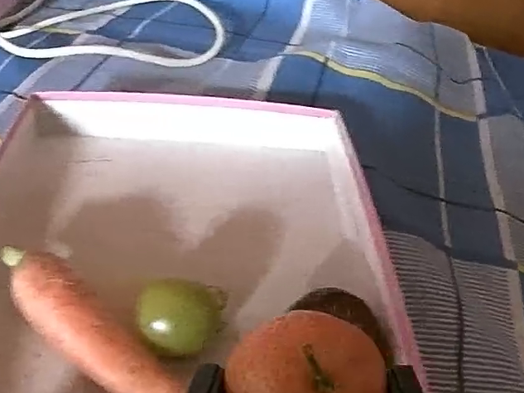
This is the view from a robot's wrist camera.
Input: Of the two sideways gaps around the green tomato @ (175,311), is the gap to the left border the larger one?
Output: No
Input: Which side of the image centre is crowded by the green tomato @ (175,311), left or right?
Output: Left
